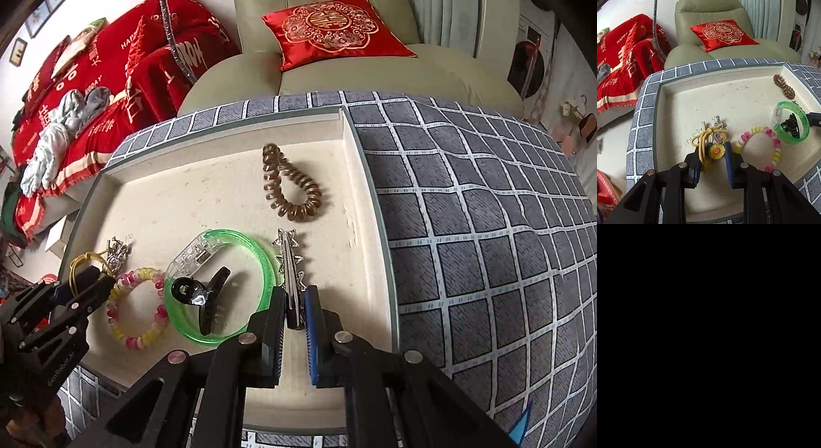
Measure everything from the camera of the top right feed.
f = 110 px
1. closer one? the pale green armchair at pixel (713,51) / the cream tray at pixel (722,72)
cream tray
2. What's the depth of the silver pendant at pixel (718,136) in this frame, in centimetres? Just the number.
12.7
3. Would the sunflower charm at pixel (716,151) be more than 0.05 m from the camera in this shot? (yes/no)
yes
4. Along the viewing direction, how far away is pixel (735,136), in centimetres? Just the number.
13.8
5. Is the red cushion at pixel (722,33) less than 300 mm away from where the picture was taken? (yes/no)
no
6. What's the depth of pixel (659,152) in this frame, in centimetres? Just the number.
11.1
